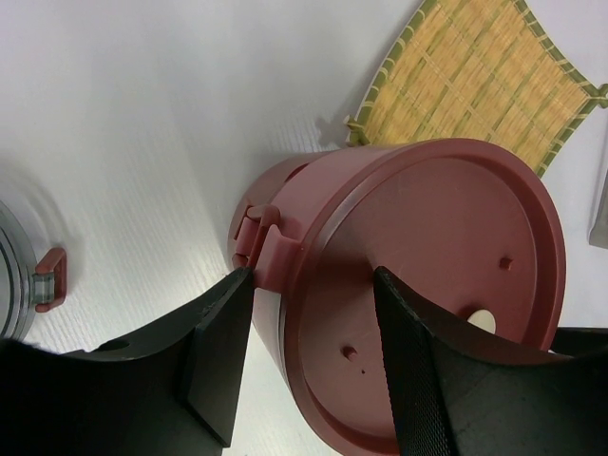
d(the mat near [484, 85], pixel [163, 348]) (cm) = 37
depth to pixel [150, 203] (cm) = 26
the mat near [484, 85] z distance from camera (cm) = 34
